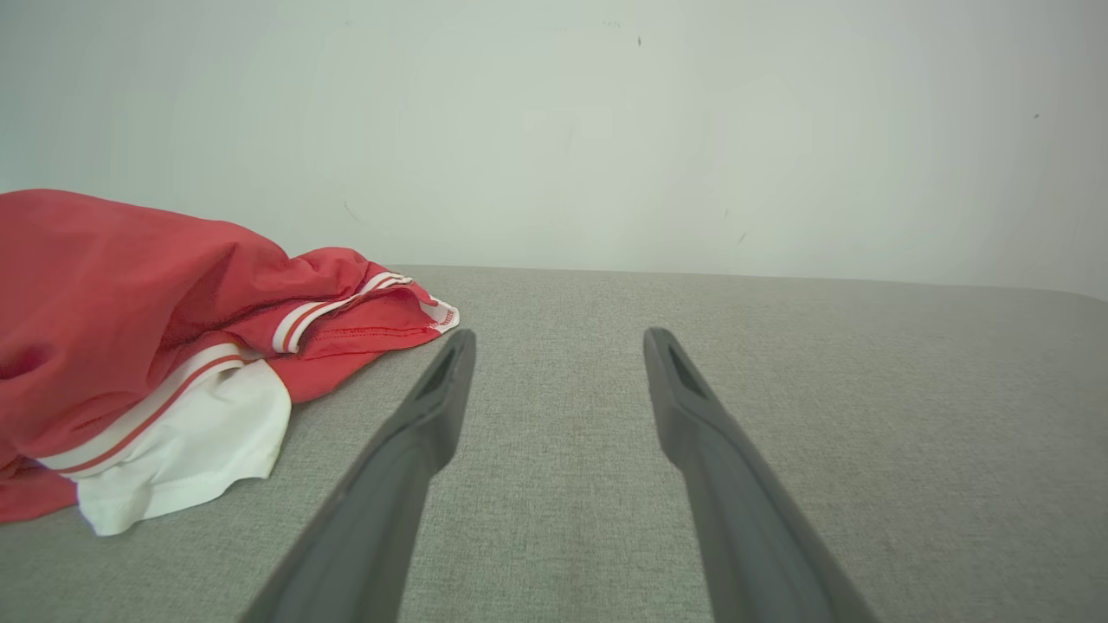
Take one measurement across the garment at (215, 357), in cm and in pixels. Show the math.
True size ~ 16.3 cm
Edges: (196, 504), (233, 225)
Size in the image = sqrt((233 - 196)**2 + (504 - 225)**2) = 281 px
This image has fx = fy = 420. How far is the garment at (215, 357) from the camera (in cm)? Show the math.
Depth = focal length * true size / size in the image = 420 * 16.3 / 281 = 24.4 cm
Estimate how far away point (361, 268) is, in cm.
33.7
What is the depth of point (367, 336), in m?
0.302
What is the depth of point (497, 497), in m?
0.220
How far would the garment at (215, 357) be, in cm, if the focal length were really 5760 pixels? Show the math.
Depth = focal length * true size / size in the image = 5760 * 16.3 / 281 = 334.1 cm
